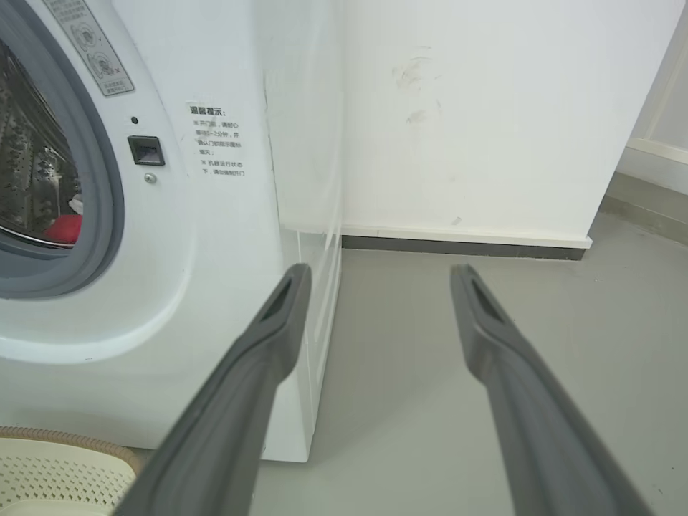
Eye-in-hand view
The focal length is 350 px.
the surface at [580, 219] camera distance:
87.7 cm.
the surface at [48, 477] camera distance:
47.7 cm.
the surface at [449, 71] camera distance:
72.2 cm.
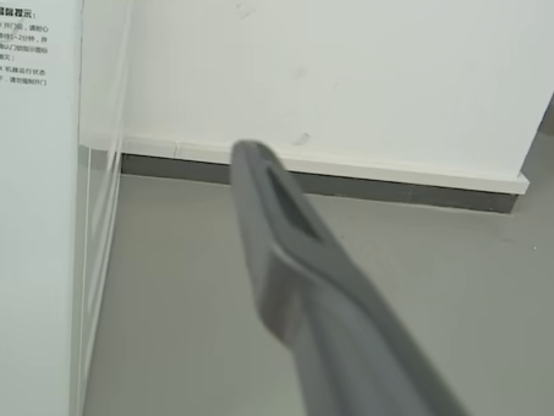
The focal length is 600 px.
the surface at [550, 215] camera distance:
122.5 cm.
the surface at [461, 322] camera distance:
95.8 cm.
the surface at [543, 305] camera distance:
102.2 cm.
